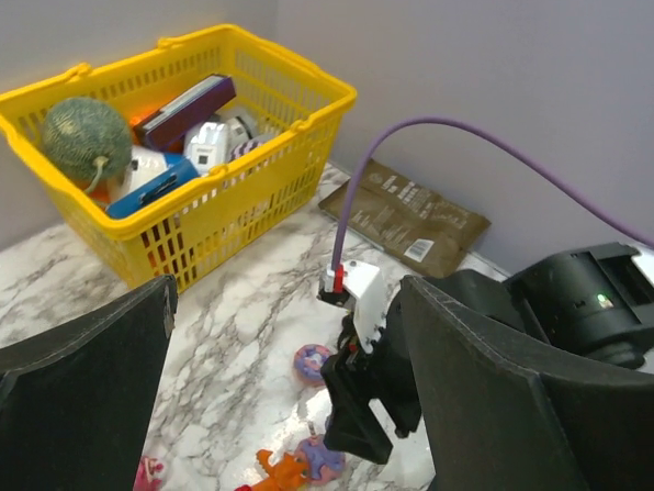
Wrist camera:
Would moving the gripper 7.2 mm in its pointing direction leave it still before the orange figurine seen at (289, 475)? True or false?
True
